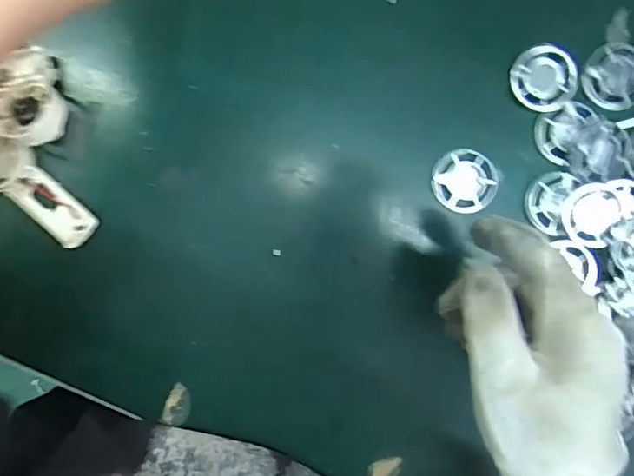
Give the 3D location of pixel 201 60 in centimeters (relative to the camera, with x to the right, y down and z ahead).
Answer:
(-8.5, -13.1, 37.6)

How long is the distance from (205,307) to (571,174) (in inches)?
10.91

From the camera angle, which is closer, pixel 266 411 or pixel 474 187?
pixel 474 187

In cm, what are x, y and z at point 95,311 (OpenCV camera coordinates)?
(-16.4, 5.4, 37.8)

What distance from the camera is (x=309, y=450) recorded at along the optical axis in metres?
0.359

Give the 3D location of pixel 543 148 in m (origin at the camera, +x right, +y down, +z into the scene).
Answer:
(0.146, -0.058, 0.330)

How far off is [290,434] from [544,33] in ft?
1.051

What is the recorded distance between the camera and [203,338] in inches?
15.41

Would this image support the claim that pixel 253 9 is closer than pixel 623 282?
No

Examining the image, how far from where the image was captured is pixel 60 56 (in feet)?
1.094

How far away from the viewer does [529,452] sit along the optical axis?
0.233 meters

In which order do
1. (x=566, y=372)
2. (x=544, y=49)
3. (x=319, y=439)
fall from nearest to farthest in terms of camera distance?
(x=566, y=372)
(x=544, y=49)
(x=319, y=439)

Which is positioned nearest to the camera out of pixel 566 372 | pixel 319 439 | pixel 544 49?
pixel 566 372

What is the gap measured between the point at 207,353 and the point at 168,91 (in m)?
0.198

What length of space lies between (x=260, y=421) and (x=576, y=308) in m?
0.236

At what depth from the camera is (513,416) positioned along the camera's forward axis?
0.233 m

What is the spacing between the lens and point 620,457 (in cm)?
24.5

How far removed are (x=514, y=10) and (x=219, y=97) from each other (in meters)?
0.211

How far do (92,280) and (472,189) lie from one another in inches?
11.05

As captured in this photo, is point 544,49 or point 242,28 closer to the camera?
point 544,49

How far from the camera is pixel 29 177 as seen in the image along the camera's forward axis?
328 millimetres

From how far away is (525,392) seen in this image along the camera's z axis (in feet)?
0.755

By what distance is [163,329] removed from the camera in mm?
387
